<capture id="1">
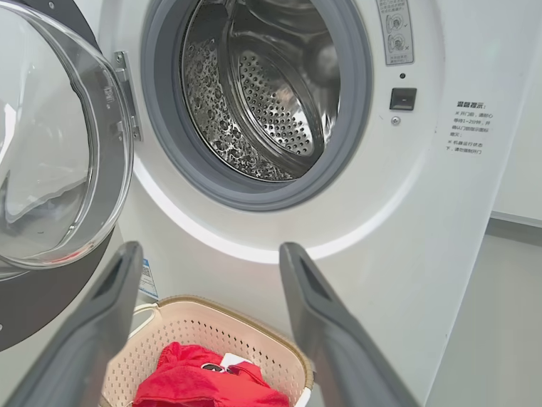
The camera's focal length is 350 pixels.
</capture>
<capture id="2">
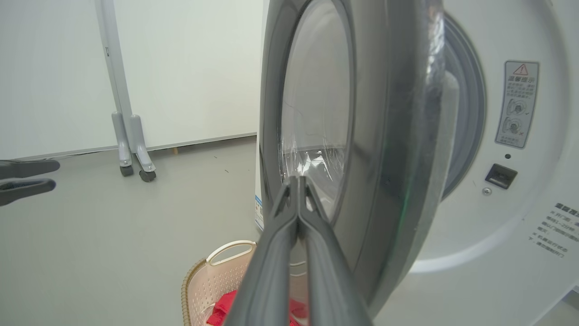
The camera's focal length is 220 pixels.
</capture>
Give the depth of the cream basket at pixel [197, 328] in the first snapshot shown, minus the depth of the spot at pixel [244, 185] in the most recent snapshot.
-42.5cm

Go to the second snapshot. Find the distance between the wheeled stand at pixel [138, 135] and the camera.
100.6cm

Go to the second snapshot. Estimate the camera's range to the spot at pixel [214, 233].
73.3cm

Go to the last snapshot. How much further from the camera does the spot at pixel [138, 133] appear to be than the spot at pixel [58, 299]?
51.2cm

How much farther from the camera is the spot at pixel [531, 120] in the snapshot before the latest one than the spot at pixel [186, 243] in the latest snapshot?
18.2cm

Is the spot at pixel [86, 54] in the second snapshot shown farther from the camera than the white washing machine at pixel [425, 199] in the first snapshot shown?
Yes

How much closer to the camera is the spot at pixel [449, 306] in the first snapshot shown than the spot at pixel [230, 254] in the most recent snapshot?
7.7cm

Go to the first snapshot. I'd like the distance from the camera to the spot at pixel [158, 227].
59.9cm

